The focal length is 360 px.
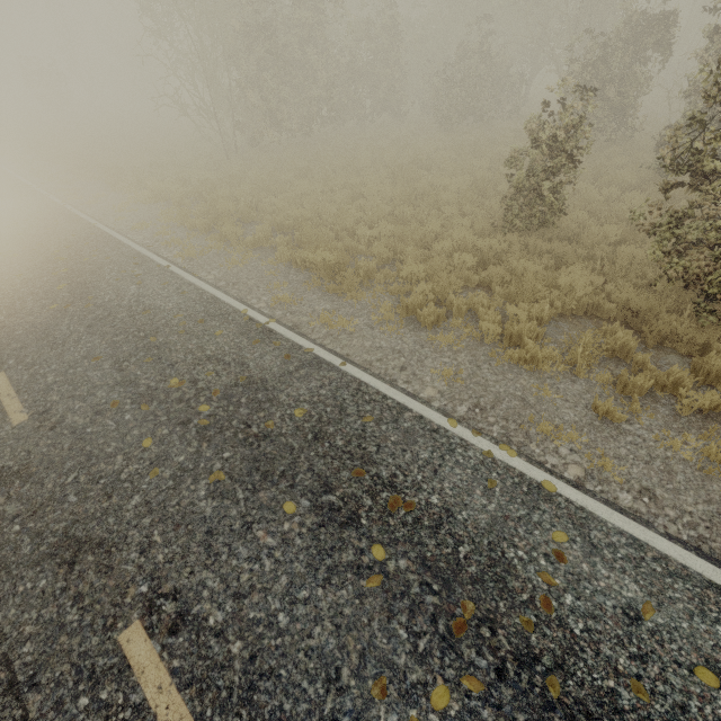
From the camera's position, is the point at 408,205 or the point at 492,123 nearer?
the point at 408,205

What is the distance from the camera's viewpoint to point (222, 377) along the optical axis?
212 inches

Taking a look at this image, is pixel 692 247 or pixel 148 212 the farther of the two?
pixel 148 212

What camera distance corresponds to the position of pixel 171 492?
394cm

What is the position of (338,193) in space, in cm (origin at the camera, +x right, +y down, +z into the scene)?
(-73, -559, 1205)

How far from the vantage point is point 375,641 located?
2.87 metres

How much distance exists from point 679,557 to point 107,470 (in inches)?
235

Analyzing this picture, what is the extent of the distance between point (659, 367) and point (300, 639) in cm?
598

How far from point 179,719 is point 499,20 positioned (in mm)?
33350

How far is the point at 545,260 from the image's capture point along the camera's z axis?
25.5 feet

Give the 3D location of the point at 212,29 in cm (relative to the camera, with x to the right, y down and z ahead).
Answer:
(-573, -1279, 1395)

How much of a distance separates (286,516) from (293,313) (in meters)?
4.21

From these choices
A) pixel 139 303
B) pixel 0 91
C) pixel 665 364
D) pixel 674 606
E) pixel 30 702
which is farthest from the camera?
pixel 0 91

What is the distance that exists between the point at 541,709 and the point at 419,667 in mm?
859

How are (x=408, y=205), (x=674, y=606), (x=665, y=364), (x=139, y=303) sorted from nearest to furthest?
(x=674, y=606) < (x=665, y=364) < (x=139, y=303) < (x=408, y=205)

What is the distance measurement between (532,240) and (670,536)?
6441 millimetres

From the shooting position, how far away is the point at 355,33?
19438mm

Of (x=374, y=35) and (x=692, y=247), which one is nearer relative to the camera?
(x=692, y=247)

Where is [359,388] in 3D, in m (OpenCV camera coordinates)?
(-0.01, 0.40, 5.16)

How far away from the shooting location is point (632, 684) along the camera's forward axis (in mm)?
2623

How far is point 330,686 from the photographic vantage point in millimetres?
2674

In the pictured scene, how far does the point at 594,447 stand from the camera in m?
4.43

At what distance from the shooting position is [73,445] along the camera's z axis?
449 cm
